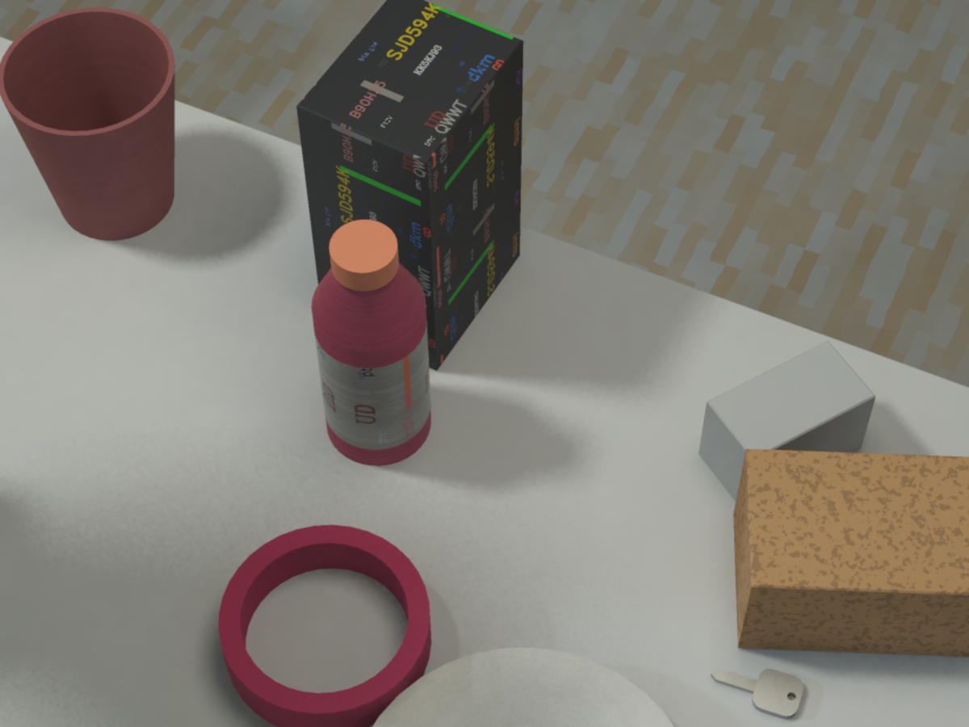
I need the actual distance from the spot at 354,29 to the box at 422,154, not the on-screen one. 163.7 centimeters
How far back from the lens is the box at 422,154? 85.1 centimeters
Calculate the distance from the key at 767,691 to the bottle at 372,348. 23.6 centimeters
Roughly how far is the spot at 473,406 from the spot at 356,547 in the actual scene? 11.1 centimeters
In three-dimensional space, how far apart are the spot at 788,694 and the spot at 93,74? 48.1 centimeters
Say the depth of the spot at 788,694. 87.2 centimeters
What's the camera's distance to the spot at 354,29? 244.8 centimeters
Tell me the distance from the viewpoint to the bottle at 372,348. 86.8 centimeters
